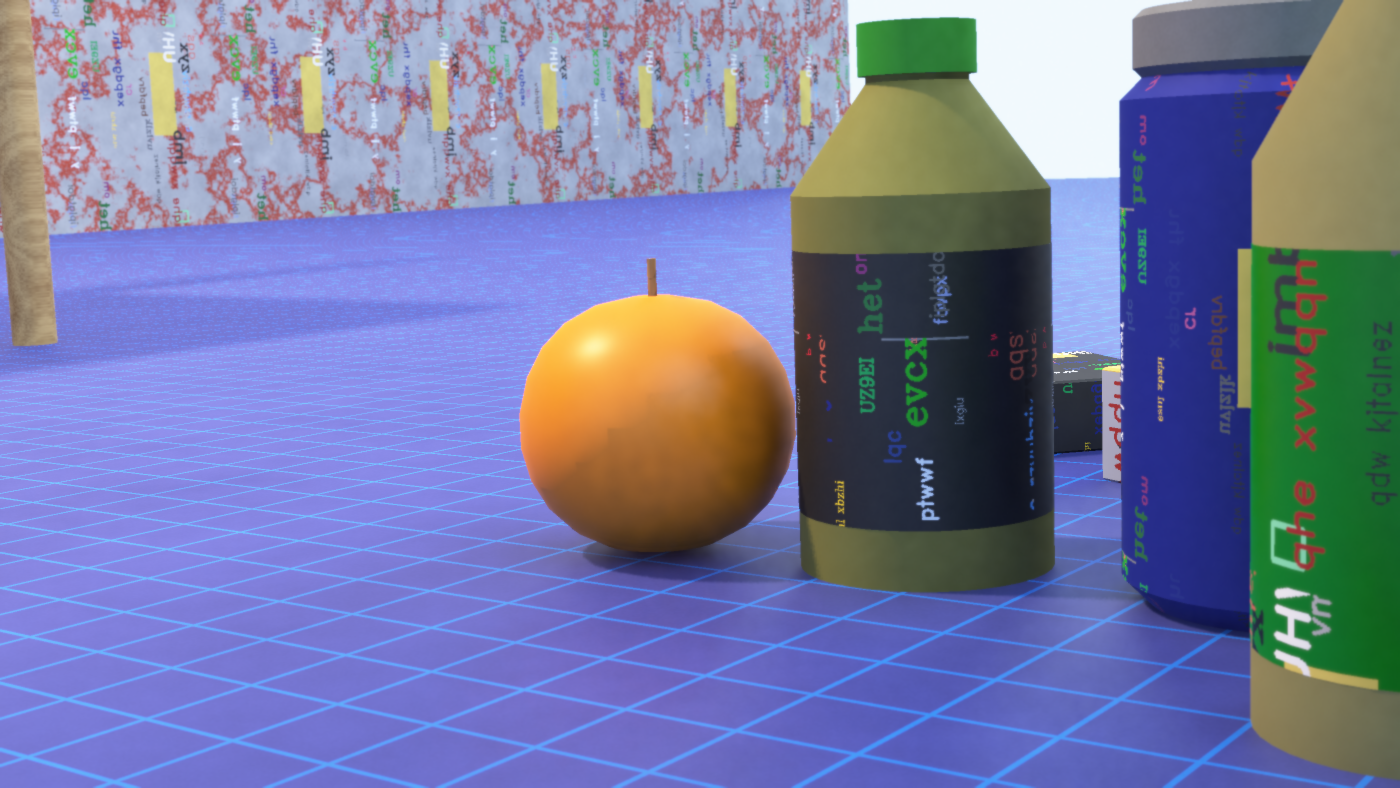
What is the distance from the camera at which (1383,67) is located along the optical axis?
0.972 ft

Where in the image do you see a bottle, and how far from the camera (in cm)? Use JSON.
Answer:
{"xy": [923, 330], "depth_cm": 43.2}

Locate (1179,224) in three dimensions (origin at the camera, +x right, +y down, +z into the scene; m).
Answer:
(0.102, -0.036, 0.388)

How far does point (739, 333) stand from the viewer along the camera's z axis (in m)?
0.479

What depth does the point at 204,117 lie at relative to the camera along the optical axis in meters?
3.779

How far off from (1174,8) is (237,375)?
0.676 m

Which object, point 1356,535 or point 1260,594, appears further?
point 1260,594

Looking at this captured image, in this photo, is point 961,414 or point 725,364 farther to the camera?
point 725,364

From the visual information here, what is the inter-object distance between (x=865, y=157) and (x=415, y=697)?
6.62 inches

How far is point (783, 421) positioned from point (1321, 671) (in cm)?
19.6

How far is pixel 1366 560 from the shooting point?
0.300 m

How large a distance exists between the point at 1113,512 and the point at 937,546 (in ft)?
0.355

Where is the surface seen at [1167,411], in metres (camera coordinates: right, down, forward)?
(0.102, 0.004, 0.396)

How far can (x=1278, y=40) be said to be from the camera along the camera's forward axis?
373 mm

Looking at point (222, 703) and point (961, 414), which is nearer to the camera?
point (222, 703)

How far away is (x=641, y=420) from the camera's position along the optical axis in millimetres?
460

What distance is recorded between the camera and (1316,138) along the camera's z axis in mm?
301

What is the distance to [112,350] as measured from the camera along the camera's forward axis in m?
1.128
